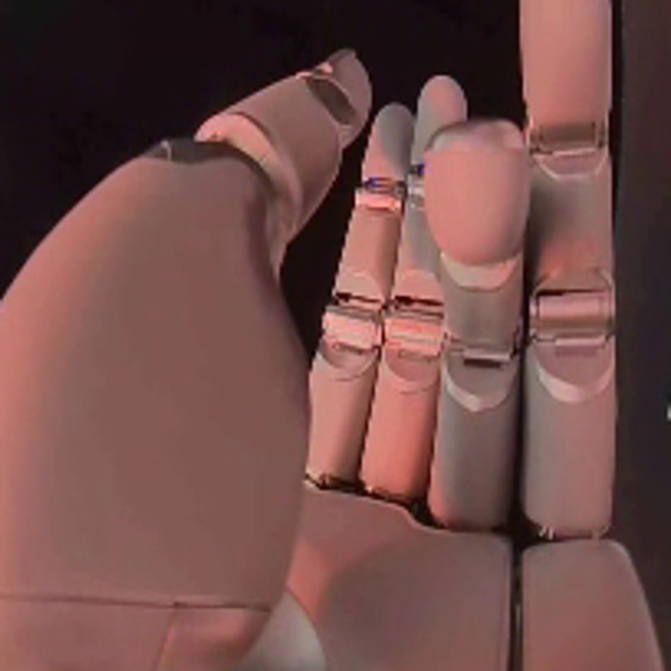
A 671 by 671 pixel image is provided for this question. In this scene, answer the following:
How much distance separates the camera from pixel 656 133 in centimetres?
30.5

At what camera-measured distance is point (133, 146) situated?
0.58m

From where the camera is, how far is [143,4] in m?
0.57

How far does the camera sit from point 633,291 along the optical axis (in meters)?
0.30

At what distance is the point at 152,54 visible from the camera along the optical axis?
56.9 centimetres

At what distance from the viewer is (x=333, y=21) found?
0.53 meters

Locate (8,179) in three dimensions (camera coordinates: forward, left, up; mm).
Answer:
(616, 567, 199)

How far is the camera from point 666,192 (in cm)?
29.7

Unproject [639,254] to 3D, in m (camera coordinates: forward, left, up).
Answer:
(0.300, -0.235, 0.039)

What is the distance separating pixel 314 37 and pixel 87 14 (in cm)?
41.3

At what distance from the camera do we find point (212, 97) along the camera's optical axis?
55.6 centimetres

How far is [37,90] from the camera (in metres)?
0.60

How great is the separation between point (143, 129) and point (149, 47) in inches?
4.31

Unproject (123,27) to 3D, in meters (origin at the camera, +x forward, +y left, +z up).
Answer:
(0.576, 0.333, 0.384)
